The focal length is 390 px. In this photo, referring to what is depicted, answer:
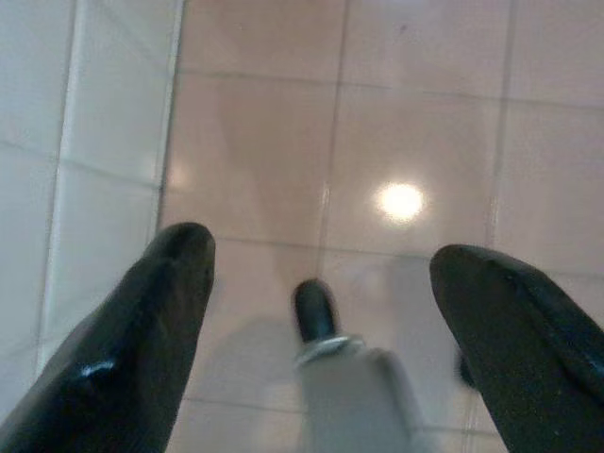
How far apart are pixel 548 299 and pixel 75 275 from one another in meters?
0.525

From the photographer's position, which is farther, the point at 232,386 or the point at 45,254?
the point at 232,386

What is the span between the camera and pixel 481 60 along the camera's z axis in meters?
0.669

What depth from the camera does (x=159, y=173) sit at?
66.7 centimetres

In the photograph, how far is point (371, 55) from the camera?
26.38 inches

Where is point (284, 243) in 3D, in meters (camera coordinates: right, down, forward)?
(-0.037, 0.031, 0.669)

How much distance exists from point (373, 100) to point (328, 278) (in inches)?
12.56

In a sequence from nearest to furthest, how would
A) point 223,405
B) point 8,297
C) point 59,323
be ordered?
1. point 8,297
2. point 59,323
3. point 223,405

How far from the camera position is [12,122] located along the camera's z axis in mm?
362

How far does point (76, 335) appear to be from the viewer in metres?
0.060

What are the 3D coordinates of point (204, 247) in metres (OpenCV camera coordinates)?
(-0.024, 0.005, 0.093)

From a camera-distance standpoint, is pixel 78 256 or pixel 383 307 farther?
pixel 383 307

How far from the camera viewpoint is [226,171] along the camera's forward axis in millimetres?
669

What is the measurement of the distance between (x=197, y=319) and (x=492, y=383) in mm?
66

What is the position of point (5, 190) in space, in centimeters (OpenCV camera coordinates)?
(-28.8, -3.4, 36.7)

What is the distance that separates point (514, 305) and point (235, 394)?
671 mm

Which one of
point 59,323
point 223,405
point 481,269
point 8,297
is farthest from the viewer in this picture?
point 223,405

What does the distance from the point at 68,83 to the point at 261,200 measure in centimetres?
32.8

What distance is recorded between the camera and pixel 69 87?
432 mm

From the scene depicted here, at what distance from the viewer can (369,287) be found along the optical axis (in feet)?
2.174

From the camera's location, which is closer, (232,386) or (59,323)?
(59,323)

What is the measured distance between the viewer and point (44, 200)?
0.416m

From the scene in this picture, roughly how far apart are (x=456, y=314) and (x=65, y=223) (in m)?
0.479
